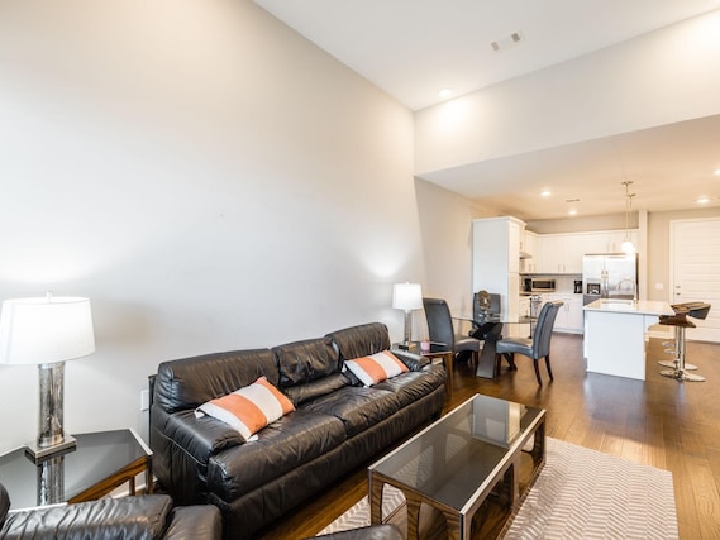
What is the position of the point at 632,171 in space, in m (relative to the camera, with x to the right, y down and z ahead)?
(3.54, -1.28, 4.45)

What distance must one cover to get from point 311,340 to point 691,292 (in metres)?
7.93

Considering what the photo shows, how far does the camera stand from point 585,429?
10.2 ft

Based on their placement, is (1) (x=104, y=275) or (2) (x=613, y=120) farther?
(2) (x=613, y=120)

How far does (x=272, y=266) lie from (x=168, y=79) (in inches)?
61.5

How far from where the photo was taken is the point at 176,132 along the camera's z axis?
2.51 meters

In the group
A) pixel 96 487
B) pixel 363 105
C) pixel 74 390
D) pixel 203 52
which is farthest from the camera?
pixel 363 105

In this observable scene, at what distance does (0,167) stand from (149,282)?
36.4 inches

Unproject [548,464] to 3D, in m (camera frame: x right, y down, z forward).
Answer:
(1.38, 1.42, 2.51)

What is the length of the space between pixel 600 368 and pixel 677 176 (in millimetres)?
2816

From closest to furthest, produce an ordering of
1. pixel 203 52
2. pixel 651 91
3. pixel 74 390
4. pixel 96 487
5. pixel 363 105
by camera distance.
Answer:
1. pixel 96 487
2. pixel 74 390
3. pixel 203 52
4. pixel 651 91
5. pixel 363 105

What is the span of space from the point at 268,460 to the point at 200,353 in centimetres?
112

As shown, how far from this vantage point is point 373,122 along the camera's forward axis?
425cm

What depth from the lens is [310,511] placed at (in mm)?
2092

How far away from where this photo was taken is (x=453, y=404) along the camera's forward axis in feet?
12.2

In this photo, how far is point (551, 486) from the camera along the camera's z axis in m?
2.26

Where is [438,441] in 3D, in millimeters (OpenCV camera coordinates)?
(495, 1083, 2180)

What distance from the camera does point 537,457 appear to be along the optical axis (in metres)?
2.49

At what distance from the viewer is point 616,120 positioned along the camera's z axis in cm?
332

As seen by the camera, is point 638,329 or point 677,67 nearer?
point 677,67

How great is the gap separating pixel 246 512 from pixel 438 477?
0.99 metres

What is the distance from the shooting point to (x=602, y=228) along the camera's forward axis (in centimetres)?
770

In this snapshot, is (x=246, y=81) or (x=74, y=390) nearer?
(x=74, y=390)
